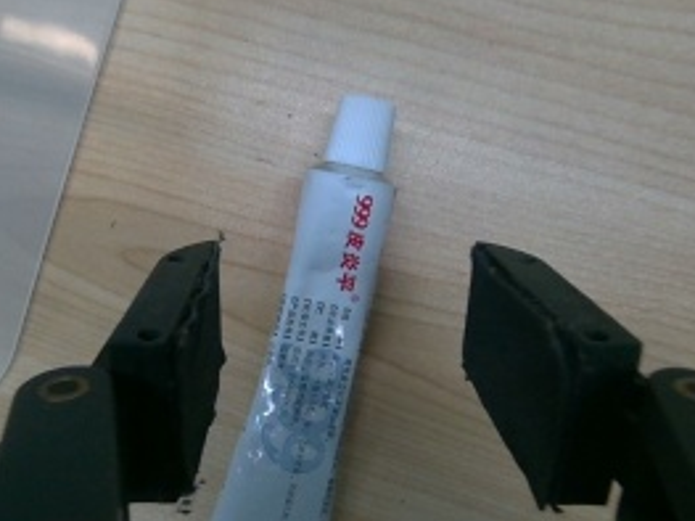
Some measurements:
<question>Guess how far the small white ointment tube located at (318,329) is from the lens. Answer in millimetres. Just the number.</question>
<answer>132</answer>
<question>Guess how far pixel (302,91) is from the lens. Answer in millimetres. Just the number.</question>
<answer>146</answer>
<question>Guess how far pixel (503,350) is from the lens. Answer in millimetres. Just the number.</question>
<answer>92</answer>
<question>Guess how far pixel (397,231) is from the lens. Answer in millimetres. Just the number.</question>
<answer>147</answer>
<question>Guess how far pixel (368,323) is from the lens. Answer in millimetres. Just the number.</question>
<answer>148</answer>
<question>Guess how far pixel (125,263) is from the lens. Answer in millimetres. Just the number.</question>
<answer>146</answer>
